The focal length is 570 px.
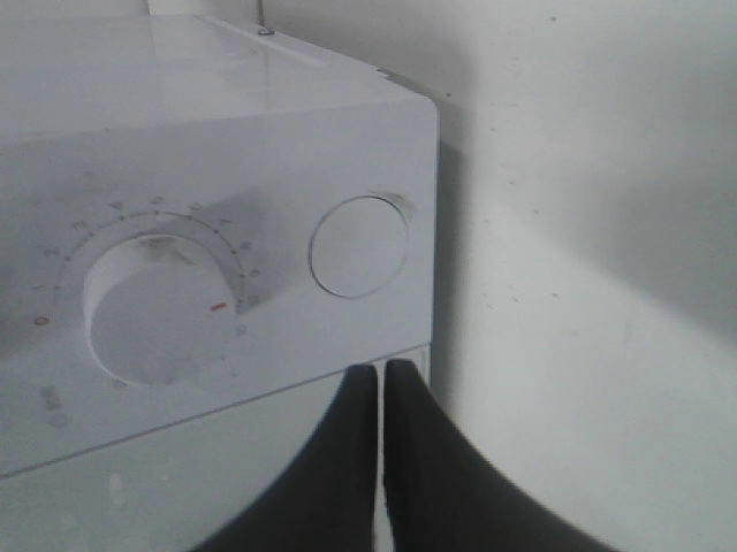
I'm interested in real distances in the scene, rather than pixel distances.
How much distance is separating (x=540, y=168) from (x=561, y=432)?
0.080 m

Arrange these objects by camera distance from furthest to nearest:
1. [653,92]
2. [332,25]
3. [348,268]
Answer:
1. [332,25]
2. [348,268]
3. [653,92]

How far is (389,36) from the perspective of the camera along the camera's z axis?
23.8cm

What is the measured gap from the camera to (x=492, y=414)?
0.207 m

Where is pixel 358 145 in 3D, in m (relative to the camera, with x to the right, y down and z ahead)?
(-0.003, -0.032, 0.170)

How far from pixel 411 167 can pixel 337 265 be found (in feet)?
0.126

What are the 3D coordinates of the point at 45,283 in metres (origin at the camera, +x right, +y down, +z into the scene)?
(-0.082, 0.007, 0.148)

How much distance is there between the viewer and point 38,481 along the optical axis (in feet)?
0.556

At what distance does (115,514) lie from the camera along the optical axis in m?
0.186

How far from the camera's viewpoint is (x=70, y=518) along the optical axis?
7.04 inches

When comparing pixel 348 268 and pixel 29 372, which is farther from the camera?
pixel 348 268

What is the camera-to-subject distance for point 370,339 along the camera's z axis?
20.0cm

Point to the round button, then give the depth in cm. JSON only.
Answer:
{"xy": [358, 246], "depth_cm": 18.2}

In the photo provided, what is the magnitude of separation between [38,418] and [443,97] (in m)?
0.163

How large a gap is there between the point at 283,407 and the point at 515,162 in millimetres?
111

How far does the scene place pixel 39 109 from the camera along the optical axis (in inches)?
5.93

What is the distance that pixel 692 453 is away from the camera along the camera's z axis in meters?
0.134

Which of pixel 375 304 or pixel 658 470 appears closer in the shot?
pixel 658 470
